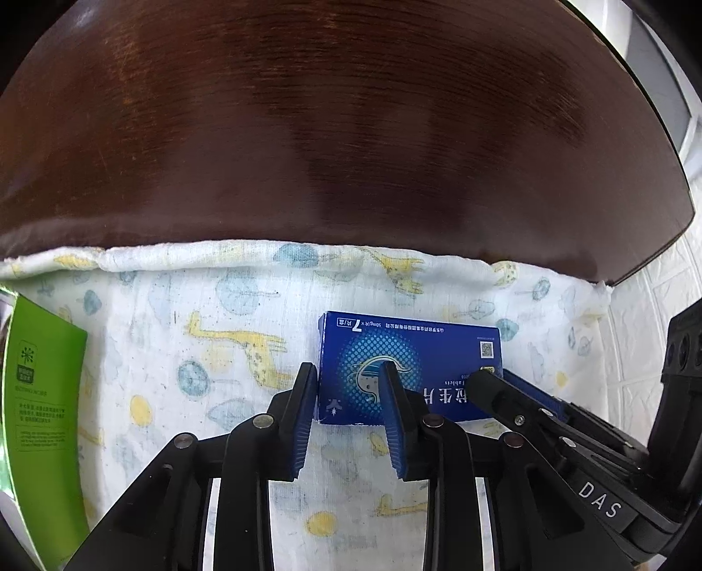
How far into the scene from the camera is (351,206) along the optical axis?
0.365 feet

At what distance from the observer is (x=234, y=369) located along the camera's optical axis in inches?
5.02

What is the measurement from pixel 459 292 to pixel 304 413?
0.396 feet

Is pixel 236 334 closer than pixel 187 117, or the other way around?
pixel 187 117

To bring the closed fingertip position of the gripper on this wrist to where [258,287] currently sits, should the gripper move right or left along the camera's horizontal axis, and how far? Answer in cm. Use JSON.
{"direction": "left", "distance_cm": 5.0}

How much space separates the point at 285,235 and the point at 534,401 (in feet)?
0.471

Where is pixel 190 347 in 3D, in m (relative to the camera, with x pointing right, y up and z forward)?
(-0.086, -0.025, 0.126)

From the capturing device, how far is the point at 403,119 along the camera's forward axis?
71mm

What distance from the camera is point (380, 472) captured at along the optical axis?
4.79 inches

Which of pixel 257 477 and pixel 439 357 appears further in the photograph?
pixel 439 357

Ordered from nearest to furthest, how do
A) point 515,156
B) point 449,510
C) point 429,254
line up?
point 449,510 → point 515,156 → point 429,254

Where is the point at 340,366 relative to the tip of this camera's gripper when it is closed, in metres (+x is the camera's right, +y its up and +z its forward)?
(-0.004, 0.004, -0.009)

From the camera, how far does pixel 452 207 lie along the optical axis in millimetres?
113

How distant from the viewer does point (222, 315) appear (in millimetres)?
136

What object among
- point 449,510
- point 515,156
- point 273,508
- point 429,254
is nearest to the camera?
point 449,510

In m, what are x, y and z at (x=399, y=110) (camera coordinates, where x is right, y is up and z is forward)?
(0.015, 0.059, 0.068)

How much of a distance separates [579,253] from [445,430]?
0.176 metres

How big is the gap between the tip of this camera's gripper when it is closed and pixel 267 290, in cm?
6.2

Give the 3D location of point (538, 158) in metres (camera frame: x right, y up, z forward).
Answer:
(0.077, 0.058, 0.079)

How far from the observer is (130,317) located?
4.80 inches

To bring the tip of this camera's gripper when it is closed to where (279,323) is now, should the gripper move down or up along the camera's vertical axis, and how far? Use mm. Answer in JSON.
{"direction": "up", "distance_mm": 22}

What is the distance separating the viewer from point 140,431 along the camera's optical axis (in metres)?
0.103

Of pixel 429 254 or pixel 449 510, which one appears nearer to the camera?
pixel 449 510

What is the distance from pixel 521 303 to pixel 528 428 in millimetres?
103

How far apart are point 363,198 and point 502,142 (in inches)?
2.44

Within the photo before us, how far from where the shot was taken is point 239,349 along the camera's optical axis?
5.18 inches

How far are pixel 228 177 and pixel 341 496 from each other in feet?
0.515
